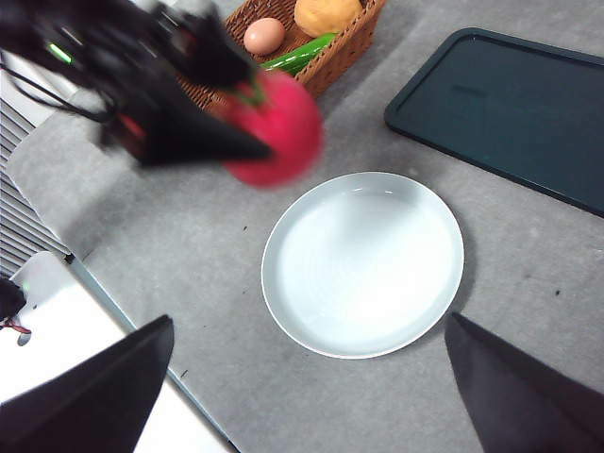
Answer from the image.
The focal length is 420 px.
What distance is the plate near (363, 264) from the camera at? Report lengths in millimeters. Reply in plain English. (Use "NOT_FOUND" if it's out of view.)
Roughly 395 millimetres.
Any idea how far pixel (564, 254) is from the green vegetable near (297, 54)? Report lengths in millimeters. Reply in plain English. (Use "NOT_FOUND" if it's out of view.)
370 millimetres or so.
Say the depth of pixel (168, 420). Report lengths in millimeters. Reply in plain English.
Its depth is about 385 millimetres.
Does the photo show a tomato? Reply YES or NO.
YES.
